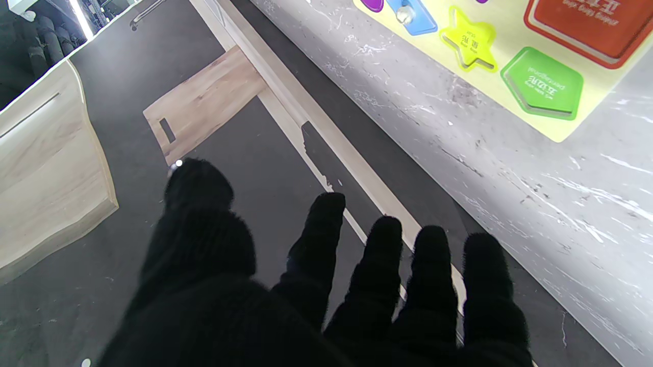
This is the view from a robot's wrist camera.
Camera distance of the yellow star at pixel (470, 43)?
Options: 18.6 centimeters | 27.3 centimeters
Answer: 18.6 centimeters
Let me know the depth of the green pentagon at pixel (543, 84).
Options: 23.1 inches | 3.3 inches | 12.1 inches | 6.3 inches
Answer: 6.3 inches
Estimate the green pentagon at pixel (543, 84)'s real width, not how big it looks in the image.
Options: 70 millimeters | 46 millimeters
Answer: 46 millimeters
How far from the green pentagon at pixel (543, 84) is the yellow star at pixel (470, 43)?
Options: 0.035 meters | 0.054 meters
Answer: 0.054 meters
